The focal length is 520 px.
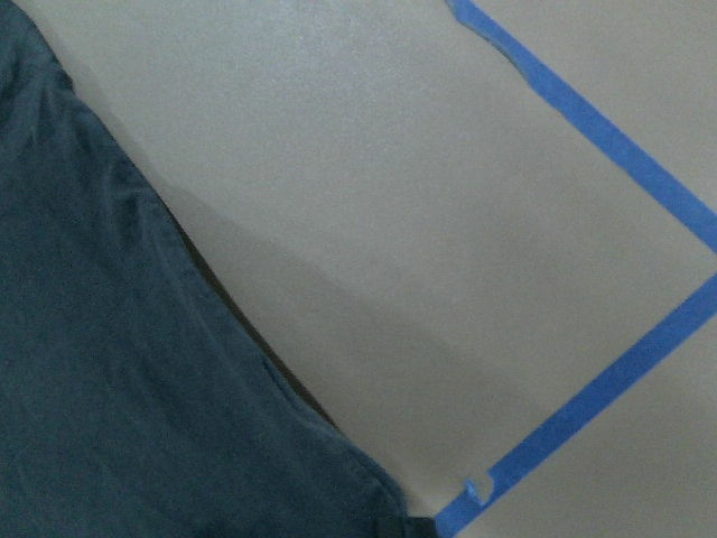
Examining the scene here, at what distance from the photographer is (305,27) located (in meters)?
0.231

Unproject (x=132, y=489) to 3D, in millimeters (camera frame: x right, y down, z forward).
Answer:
(-96, 94, 219)

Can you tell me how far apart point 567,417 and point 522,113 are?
0.385 ft

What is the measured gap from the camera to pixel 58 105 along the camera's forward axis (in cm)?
25.3

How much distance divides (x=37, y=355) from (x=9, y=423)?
0.033 metres

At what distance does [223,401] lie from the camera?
0.690 ft

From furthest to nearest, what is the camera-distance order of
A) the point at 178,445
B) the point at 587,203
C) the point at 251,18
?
the point at 251,18, the point at 178,445, the point at 587,203

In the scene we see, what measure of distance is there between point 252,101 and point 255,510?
0.173m

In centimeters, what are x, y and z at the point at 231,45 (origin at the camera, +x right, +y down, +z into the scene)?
(-5.9, -10.3, 24.0)

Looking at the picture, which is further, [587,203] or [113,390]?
[113,390]

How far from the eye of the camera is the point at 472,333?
0.662 feet

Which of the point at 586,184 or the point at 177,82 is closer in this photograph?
the point at 586,184

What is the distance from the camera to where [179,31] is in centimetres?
24.7

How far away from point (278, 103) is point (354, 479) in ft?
0.524

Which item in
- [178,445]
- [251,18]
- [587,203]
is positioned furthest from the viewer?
[251,18]

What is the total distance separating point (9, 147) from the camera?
25.7 cm

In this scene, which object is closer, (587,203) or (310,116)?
(587,203)

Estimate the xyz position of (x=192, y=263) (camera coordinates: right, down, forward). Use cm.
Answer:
(-7.4, -0.1, 22.8)

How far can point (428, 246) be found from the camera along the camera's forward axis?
20.9 cm

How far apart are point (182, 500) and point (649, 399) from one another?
18.5 cm

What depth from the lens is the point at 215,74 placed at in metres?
0.240

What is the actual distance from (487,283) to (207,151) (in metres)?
0.138

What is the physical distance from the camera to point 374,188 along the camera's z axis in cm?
21.7
